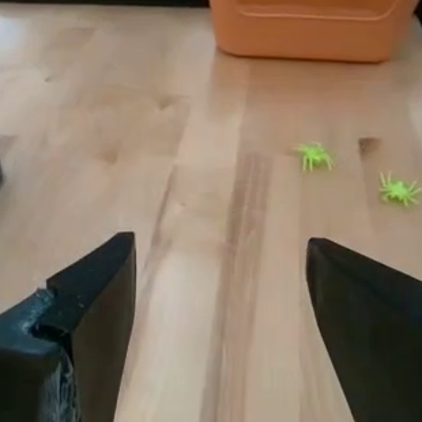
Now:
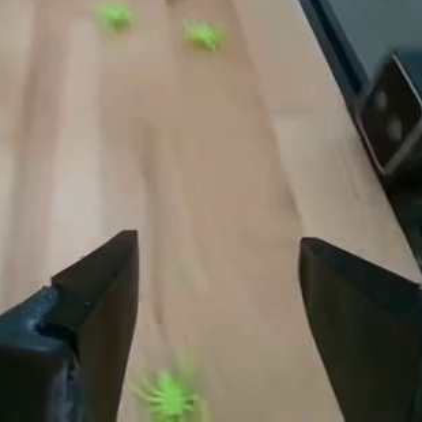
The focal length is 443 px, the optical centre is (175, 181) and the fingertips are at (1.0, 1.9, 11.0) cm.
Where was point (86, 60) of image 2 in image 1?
[287, 192]
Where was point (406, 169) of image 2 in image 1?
out of view
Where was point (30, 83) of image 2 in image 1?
[236, 203]
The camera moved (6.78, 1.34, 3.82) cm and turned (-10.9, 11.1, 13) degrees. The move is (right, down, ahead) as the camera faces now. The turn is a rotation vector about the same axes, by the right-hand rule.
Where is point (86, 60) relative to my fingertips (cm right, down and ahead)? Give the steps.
In image 1: (287, 192)
Lens distortion: small
Corrected for the turn = (287, 192) rotated by (10.9, -11.1, -13) degrees = (191, 93)
Parallax in x = 191 - 86 = 105 px
Pixels from centre = 191 - 175 = 16 px
Depth = (focal length * move right - pixels from centre * move ahead) / parallax = (443 * 6.78 - 16 * 3.82) / 105 = (3003.54 - 61.12) / 105 = 2942.42 / 105 = 28.0 cm
Right of the camera = (x - centre x) * depth / focal length = (86 - 175) * 28.0 / 443 = -5.6 cm
Down from the camera = (y - centre y) * depth / focal length = (60 - 181) * 28.0 / 443 = -7.6 cm
Offset = (right, down, depth) - fingertips = (-5.6, -7.6, 28.0) - (1.0, 1.9, 11.0) = (-6.6, -9.5, 17.0) cm
Between the fingers? no
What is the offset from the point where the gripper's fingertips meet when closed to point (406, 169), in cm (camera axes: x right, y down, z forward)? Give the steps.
In image 1: out of view, so can't triangulate
Estimated depth ~ 19.7 cm
Right of the camera = (x - centre x) * depth / focal length = (406 - 175) * 19.7 / 443 = 10.3 cm
Down from the camera = (y - centre y) * depth / focal length = (169 - 181) * 19.7 / 443 = -0.5 cm
Offset = (right, down, depth) - fingertips = (10.3, -0.5, 19.7) - (1.0, 1.9, 11.0) = (9.3, -2.4, 8.7) cm
Between the fingers? no
